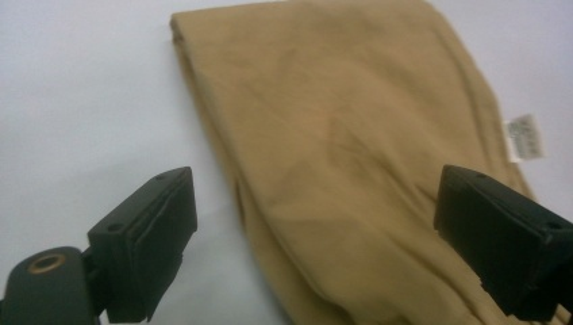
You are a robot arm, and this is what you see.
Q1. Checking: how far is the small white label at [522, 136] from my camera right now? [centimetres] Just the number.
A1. 16.4

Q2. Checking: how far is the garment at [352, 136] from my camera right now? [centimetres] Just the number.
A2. 14.6

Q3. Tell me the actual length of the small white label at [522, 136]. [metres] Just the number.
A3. 0.024

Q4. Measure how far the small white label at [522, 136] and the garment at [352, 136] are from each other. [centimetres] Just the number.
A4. 10.3

